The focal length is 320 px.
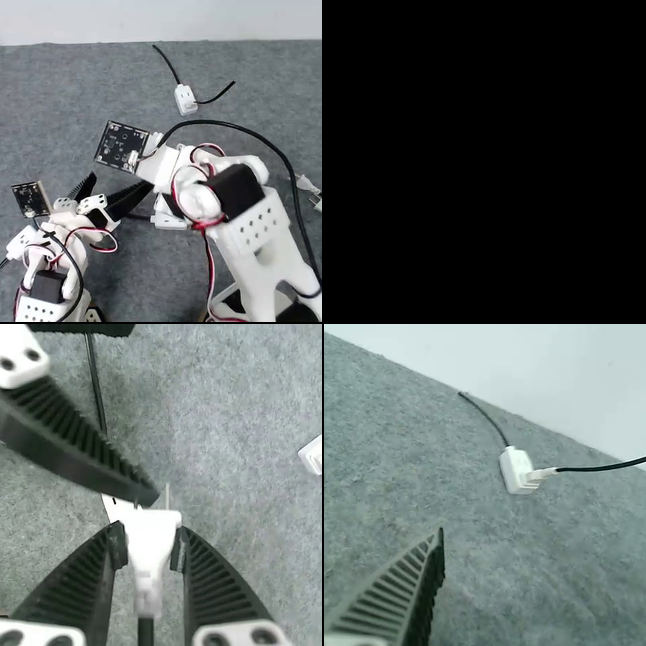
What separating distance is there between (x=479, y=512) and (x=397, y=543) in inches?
3.72

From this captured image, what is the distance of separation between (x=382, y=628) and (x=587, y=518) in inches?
14.02

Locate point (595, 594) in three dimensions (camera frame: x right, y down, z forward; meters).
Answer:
(0.106, 0.105, 0.315)

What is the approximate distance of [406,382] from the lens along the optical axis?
40.3 centimetres

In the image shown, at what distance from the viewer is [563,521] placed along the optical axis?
0.371m

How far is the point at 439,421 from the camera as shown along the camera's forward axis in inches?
14.95

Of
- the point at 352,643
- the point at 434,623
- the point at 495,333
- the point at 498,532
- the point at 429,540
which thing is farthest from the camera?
the point at 495,333

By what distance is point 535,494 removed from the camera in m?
0.378

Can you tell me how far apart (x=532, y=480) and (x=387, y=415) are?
16.8 centimetres

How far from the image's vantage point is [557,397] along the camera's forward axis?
1.618 feet

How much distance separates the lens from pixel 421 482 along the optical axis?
29.6cm

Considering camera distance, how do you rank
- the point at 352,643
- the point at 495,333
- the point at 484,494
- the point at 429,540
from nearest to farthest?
1. the point at 352,643
2. the point at 429,540
3. the point at 484,494
4. the point at 495,333

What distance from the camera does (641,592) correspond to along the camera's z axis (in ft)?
1.162

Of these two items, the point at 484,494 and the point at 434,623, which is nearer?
the point at 434,623

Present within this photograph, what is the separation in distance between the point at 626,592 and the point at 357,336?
426 mm

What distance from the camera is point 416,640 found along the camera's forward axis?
0.084 metres

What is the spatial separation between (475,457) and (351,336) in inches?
8.58

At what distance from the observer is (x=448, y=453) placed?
0.346 meters

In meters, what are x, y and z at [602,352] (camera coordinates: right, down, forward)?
(0.163, -0.184, 0.454)

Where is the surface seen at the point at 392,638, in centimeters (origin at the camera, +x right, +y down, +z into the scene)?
(-2.2, 3.7, 7.8)

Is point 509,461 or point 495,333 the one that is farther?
point 495,333

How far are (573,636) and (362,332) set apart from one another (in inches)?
15.82

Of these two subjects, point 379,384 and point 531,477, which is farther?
point 379,384
